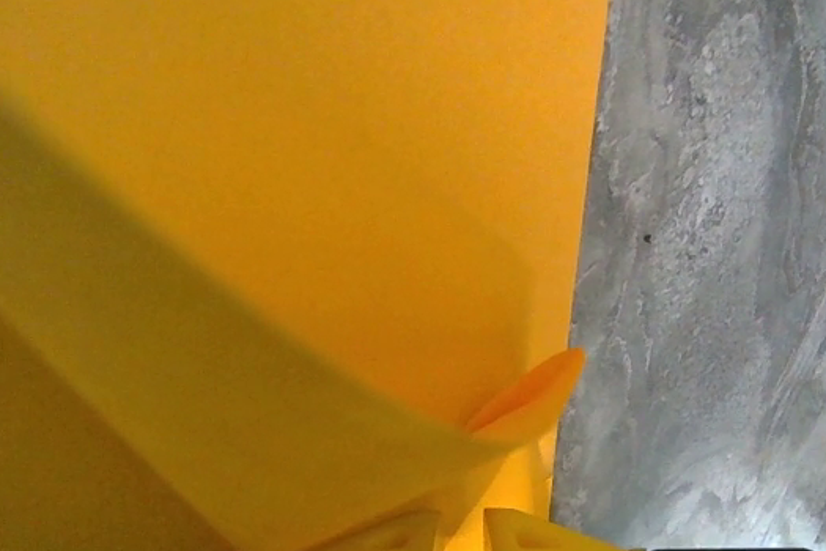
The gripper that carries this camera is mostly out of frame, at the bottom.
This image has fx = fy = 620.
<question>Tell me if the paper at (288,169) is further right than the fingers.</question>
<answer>No</answer>
